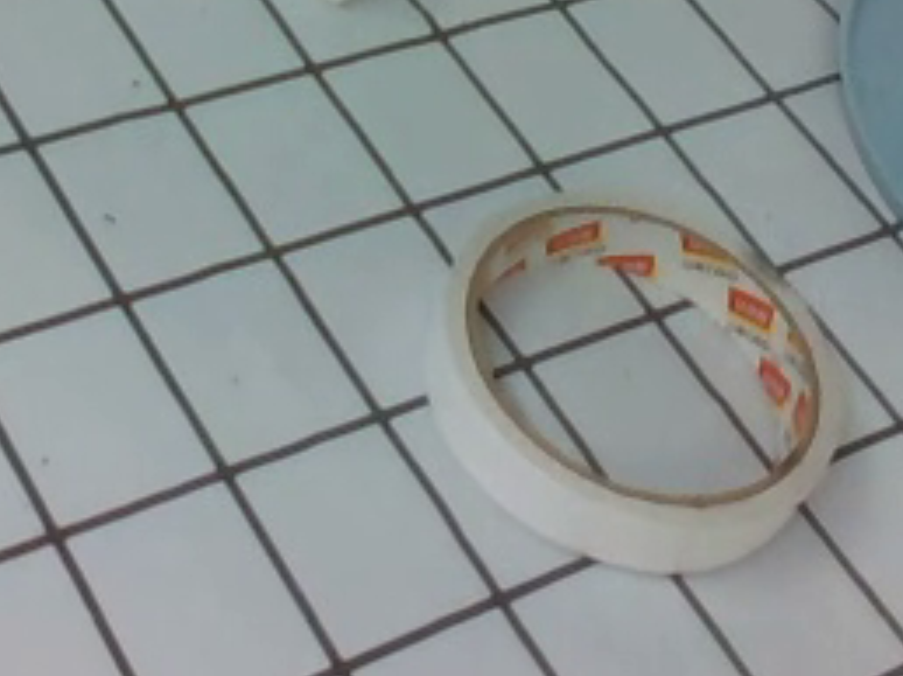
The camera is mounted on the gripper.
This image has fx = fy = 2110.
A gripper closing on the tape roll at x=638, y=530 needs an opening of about 8.5 centimetres.
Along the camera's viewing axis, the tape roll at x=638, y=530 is 43.0 centimetres out.
